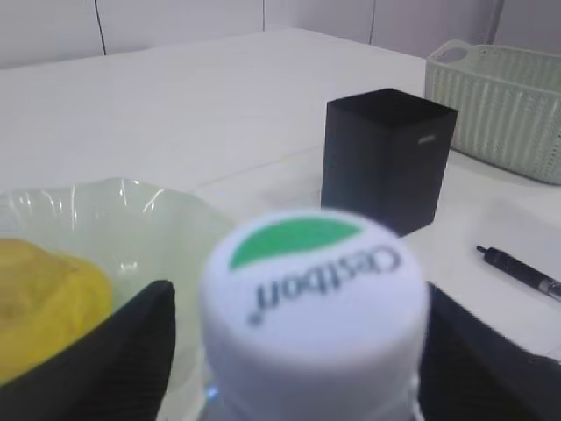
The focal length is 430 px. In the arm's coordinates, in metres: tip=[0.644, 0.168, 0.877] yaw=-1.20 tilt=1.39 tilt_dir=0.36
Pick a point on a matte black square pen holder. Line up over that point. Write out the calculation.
Matte black square pen holder: pixel (388, 136)
Going straight down, the gripper lands: below the picture
Error right in the picture: about 0.073 m
Error up in the picture: about 0.190 m
Picture right, in the arm's axes = (cos(yaw), sin(yaw)) = (cos(-1.20), sin(-1.20)) = (0.362, -0.932)
Picture up, in the arm's axes = (-sin(yaw), cos(yaw)) = (0.932, 0.362)
Move = error right * picture right + error up * picture up = 0.073 * (0.362, -0.932) + 0.190 * (0.932, 0.362) = (0.204, 0.001) m
Target = tip + move = (0.644, 0.168) + (0.204, 0.001) = (0.848, 0.169) m
Length of the move = sqrt(0.204^2 + 0.001^2) = 0.204 m
Lined up before the move (within 0.02 m)? 0.204 >= 0.02, so no
